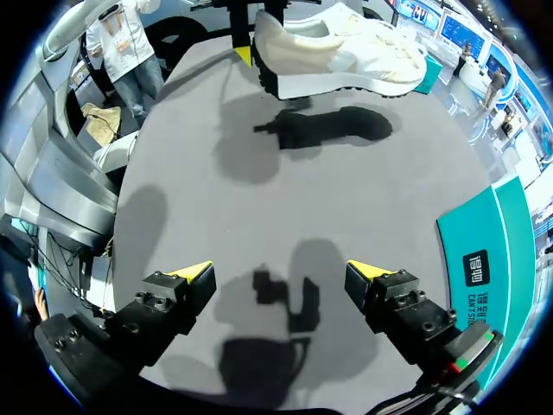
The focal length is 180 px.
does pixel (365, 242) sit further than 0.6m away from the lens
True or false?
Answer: false
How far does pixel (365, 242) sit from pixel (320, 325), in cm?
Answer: approx. 13.3cm
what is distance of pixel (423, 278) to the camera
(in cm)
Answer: approx. 20.7cm
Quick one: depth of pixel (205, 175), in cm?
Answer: approx. 28.9cm
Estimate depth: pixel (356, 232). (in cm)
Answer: approx. 24.6cm
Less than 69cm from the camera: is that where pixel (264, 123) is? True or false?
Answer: true
